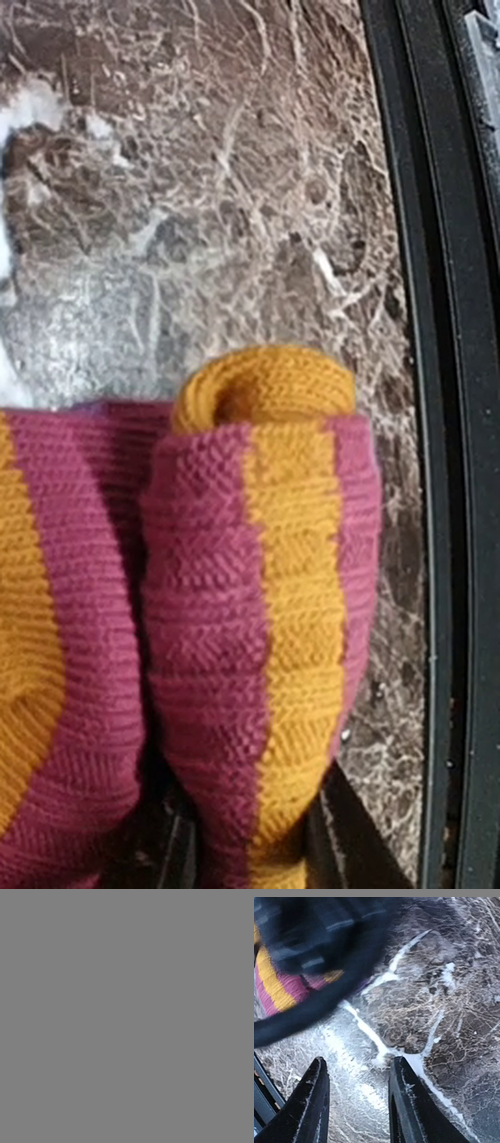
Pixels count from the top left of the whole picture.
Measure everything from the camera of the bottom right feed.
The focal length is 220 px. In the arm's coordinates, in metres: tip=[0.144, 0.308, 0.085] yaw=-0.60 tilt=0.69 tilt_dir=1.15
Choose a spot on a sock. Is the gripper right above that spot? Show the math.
Sock: at (279, 989)
Spot straight below the gripper: (376, 1041)
Gap right in the picture ≈ -0.060 m
Gap up in the picture ≈ 0.036 m
Picture right, in the arm's axes = (cos(yaw), sin(yaw)) = (cos(-0.60), sin(-0.60)) = (0.825, -0.565)
Picture up, in the arm's axes = (-sin(yaw), cos(yaw)) = (0.565, 0.825)
Move = gap right * picture right + gap up * picture up = -0.060 * (0.825, -0.565) + 0.036 * (0.565, 0.825) = (-0.029, 0.064) m
New position = tip + move = (0.144, 0.308) + (-0.029, 0.064) = (0.115, 0.372) m
Distance to move = sqrt((-0.029)^2 + 0.064^2) = 0.070 m
Lined up (within 0.02 m)? 0.070 >= 0.02, so no
